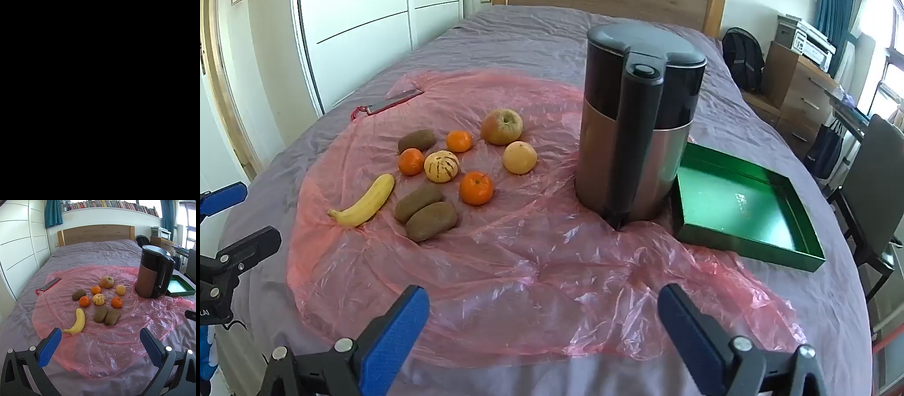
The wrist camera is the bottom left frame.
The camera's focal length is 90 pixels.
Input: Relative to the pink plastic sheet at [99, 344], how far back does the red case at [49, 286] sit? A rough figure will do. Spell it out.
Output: thirty-one centimetres
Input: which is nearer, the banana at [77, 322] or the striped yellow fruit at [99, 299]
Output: the banana
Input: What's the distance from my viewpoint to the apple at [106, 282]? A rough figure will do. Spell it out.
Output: forty-six centimetres
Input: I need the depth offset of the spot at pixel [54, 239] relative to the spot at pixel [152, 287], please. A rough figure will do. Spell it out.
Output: one hundred fifteen centimetres
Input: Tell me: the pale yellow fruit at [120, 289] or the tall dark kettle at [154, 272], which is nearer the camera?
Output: the tall dark kettle
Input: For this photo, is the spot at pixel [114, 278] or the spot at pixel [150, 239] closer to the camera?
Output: the spot at pixel [114, 278]
